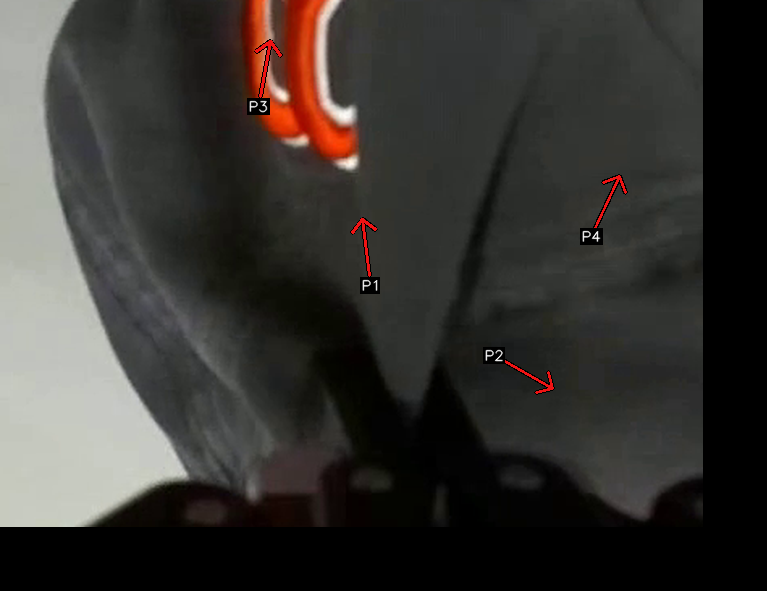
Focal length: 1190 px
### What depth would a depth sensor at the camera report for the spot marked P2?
160 mm or so.

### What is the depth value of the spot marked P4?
Roughly 155 mm from the viewpoint.

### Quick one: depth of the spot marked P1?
Roughly 160 mm from the viewpoint.

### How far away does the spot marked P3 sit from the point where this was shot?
Depth: 174 mm.

